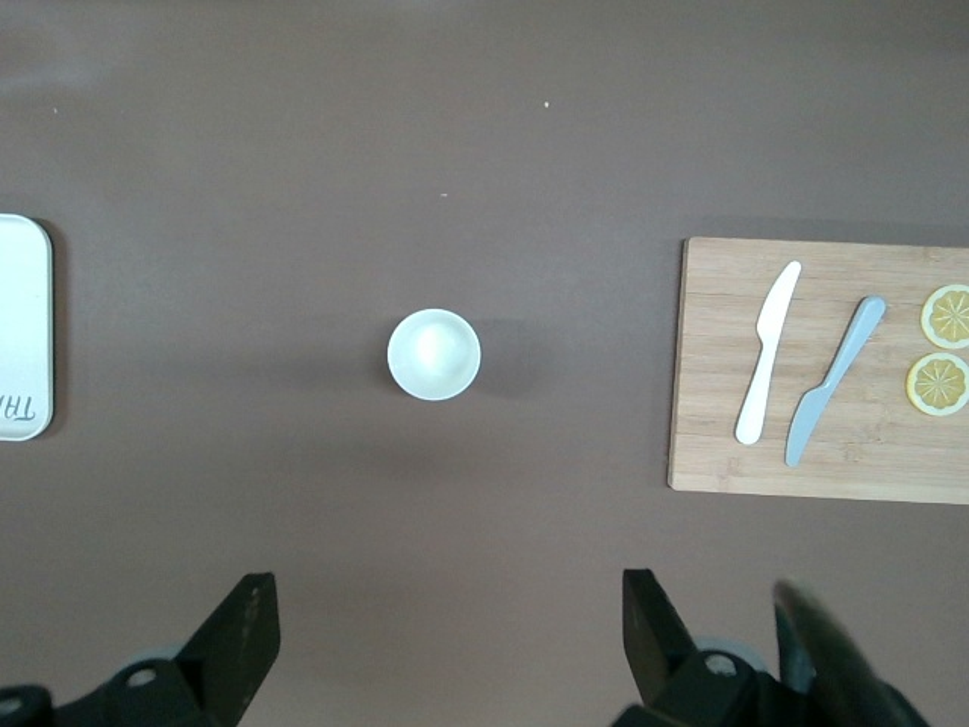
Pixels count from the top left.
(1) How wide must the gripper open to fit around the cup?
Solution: 79 mm
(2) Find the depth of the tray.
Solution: 573 mm
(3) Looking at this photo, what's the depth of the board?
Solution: 543 mm
